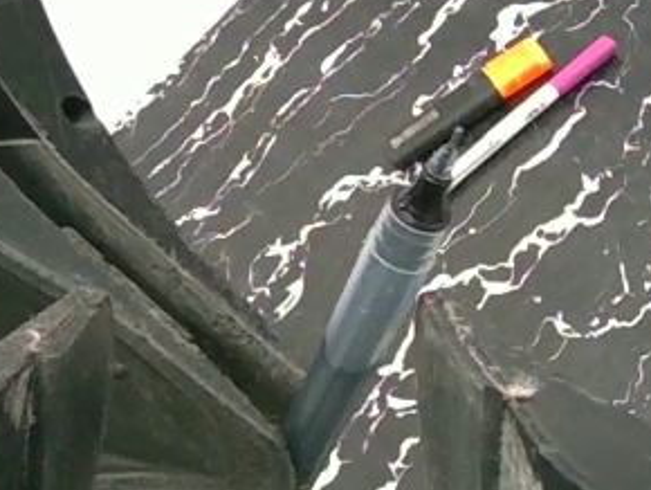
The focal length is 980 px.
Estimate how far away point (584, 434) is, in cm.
8.7
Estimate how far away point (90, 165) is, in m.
0.19
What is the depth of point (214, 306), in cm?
17.6
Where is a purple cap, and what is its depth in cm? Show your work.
Location: (602, 50)
Endpoints: (554, 89), (614, 41)
Size in pixels = sqrt((614 - 554)^2 + (89 - 41)^2) = 77 px
True size: about 4.2 cm
Depth = focal length * true size / size in pixels = 980 * 4.2 / 77 = 53.5 cm
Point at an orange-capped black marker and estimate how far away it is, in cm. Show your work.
Location: (515, 70)
Endpoints: (391, 162), (545, 49)
Size in pixels = sqrt((545 - 391)^2 + (162 - 49)^2) = 191 px
True size: about 10.8 cm
Depth = focal length * true size / size in pixels = 980 * 10.8 / 191 = 55.4 cm
